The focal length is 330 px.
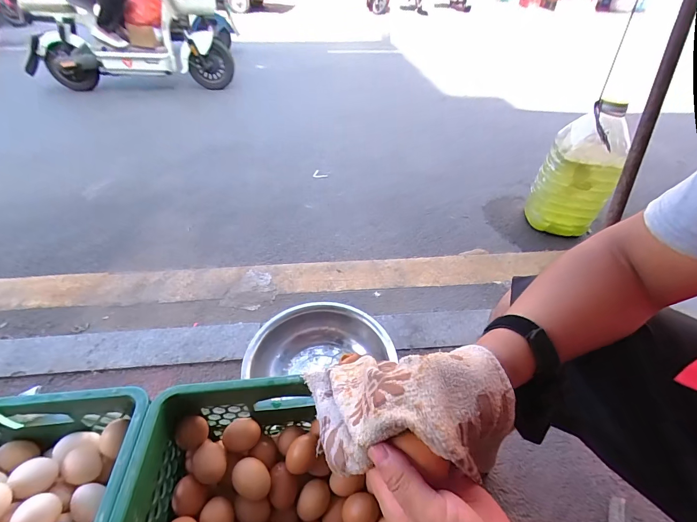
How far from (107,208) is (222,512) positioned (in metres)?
1.420

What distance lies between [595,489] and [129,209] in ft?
5.713

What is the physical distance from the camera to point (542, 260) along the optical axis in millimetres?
1187

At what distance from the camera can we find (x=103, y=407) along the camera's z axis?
0.435 m

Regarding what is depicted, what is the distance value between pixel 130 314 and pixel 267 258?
17.60 inches

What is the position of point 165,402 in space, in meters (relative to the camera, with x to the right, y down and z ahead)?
(-0.231, 0.179, 0.422)

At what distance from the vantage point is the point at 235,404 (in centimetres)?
45.7

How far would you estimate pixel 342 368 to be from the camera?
43.2cm

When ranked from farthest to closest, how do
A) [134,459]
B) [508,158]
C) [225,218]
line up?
1. [508,158]
2. [225,218]
3. [134,459]

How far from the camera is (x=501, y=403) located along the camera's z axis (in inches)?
10.13

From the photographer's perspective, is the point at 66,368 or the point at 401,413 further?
the point at 66,368

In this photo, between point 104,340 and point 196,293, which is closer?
point 104,340

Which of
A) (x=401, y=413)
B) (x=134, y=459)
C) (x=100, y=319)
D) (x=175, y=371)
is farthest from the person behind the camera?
(x=100, y=319)

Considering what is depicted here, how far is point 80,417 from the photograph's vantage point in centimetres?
44.6

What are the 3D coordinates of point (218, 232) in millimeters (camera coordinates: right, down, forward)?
(-502, -111, 1295)

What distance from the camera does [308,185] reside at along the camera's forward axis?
158.0cm

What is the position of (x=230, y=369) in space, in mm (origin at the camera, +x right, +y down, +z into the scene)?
(-296, 272, 839)

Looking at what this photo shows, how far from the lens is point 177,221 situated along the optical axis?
1318mm

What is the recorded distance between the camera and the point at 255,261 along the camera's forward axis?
1.183 meters

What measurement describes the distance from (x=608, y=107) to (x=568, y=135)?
0.416 ft

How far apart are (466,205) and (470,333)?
2.288ft

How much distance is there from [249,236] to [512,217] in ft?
3.470

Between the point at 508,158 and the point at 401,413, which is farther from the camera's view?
the point at 508,158
